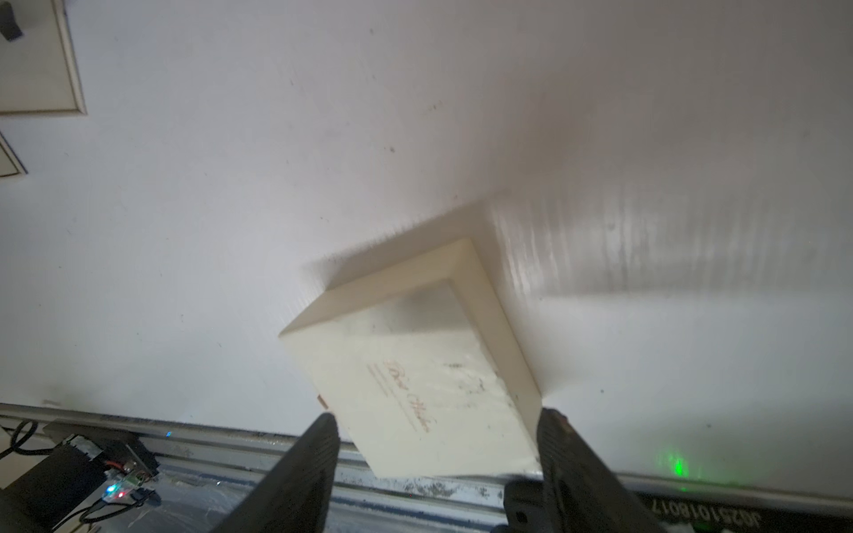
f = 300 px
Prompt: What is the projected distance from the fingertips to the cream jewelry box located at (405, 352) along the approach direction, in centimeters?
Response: 2.9 cm from the fingertips.

